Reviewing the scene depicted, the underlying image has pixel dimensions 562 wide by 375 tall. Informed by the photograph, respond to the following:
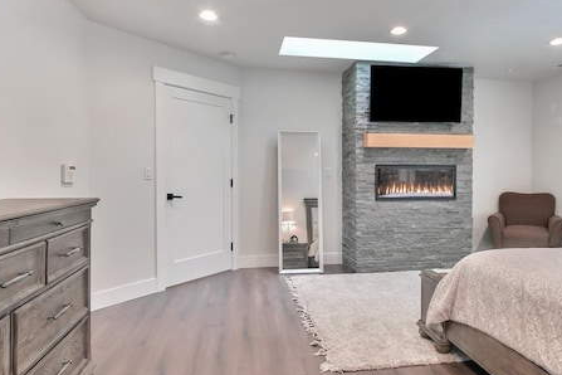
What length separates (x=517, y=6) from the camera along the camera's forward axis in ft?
8.22

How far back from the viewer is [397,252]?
163 inches

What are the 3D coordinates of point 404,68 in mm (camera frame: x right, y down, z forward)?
(1422, -1367, 3957)

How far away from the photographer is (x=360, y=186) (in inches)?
161

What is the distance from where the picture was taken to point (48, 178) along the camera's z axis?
2.51 m

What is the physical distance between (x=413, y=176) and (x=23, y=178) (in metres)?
3.70

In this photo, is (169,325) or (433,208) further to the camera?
(433,208)

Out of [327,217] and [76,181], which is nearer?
[76,181]

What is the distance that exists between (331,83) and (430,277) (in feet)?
9.57

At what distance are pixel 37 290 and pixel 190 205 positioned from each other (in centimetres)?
239

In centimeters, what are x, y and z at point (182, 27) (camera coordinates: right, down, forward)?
(-83, -138, 310)

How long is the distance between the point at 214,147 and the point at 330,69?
169cm

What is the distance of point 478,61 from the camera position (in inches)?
152

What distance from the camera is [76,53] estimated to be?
287 centimetres

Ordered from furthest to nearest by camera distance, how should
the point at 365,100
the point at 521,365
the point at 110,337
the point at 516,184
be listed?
the point at 516,184
the point at 365,100
the point at 110,337
the point at 521,365

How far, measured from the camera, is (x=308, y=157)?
4338 millimetres

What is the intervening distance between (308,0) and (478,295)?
2219 millimetres

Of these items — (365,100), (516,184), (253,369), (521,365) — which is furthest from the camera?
(516,184)

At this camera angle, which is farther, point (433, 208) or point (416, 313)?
point (433, 208)

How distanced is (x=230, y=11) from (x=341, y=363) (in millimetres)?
2593

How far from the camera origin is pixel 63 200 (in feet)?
5.93

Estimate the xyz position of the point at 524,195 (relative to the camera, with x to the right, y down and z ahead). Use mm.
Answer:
(3217, 107, 4476)

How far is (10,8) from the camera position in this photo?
2.09 meters
